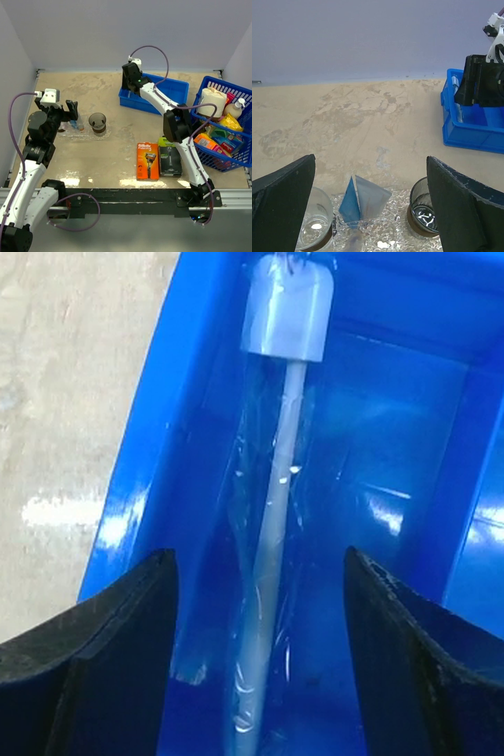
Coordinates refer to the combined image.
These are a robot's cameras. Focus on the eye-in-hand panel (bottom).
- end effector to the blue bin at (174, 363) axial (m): 0.03
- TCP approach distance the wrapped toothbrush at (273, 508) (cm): 2
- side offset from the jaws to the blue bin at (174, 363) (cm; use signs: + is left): +2
